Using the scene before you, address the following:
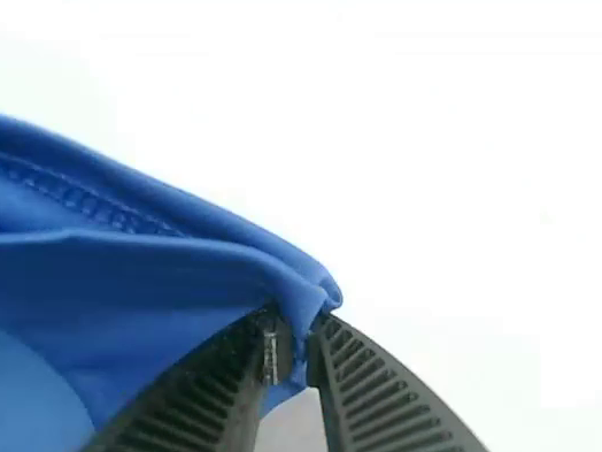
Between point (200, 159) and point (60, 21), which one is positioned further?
point (60, 21)

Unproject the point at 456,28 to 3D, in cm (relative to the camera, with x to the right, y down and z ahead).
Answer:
(10.8, -13.7, 35.3)

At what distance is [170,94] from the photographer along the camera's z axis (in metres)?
0.36

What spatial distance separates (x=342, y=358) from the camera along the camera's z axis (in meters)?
0.11

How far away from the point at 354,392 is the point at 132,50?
34.5 centimetres

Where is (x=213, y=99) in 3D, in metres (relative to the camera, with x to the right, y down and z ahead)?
(-0.059, -0.086, 0.356)

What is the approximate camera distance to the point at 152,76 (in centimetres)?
36.8

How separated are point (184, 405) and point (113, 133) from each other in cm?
30.4

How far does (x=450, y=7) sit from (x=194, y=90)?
0.19 meters

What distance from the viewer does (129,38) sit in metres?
0.38

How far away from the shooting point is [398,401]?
9.5 cm

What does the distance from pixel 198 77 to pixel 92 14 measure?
10.2 centimetres

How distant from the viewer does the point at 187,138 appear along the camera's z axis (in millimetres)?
350

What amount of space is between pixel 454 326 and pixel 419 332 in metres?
0.02

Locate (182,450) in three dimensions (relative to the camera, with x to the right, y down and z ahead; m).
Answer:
(-0.019, 0.035, 0.083)

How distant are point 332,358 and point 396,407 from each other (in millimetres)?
20

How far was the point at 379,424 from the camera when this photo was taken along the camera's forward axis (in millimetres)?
90

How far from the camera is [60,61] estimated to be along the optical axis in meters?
0.39

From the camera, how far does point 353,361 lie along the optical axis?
0.11m
